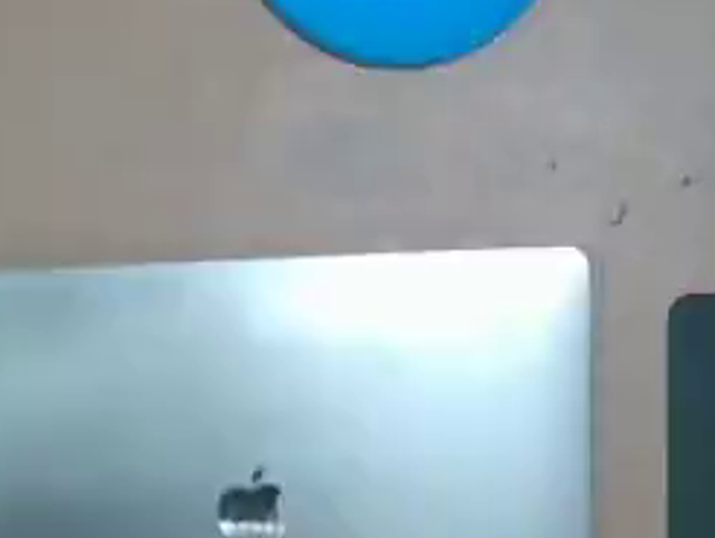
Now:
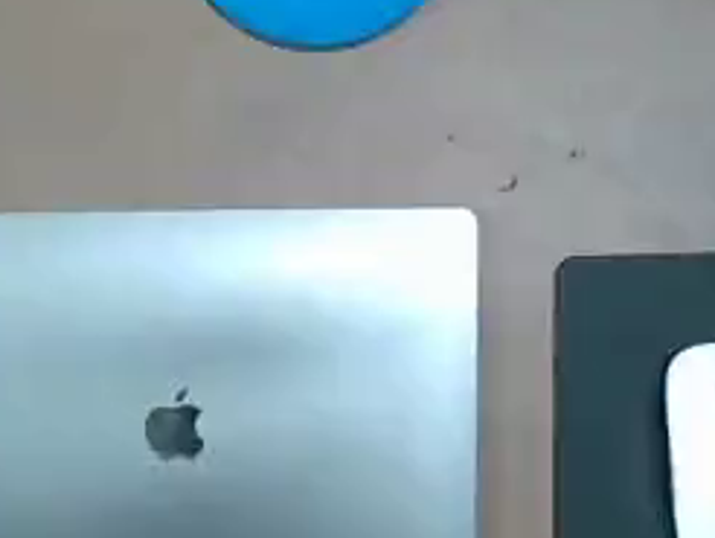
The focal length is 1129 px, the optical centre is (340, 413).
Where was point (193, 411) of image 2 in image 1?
[272, 491]
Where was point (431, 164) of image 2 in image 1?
[530, 196]
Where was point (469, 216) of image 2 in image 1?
[578, 255]
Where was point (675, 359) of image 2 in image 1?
out of view
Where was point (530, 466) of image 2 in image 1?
[642, 528]
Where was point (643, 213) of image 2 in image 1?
out of view
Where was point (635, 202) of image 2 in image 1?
out of view
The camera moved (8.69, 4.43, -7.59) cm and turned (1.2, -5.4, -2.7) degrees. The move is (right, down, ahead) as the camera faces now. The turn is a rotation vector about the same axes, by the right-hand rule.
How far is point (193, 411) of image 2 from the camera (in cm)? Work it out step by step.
Match in image 1: (272, 491)
Lens distortion: small
With the camera's turn undone = (272, 491) rotated by (-1.2, 5.4, 2.7) degrees = (374, 514)
Shift in x = 374 − 193 = 181 px
Pixels from centre = 374 − 340 = 34 px
Depth = (focal length × move right − pixels from centre × move ahead) ÷ shift = (1129 × 8.69 − 34 × (-7.59)) ÷ 181 = (9811.01 − (-258.06)) ÷ 181 = 10069.07 ÷ 181 = 55.6 cm
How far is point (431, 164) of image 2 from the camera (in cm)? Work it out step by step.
Match in image 1: (530, 196)
Lens distortion: small
With the camera's turn undone = (530, 196) rotated by (-1.2, 5.4, 2.7) degrees = (650, 228)
Shift in x = 650 − 431 = 219 px
Pixels from centre = 650 − 340 = 310 px
Depth = (focal length × move right − pixels from centre × move ahead) ÷ shift = (1129 × 8.69 − 310 × (-7.59)) ÷ 219 = (9811.01 − (-2352.9)) ÷ 219 = 12163.91 ÷ 219 = 55.5 cm
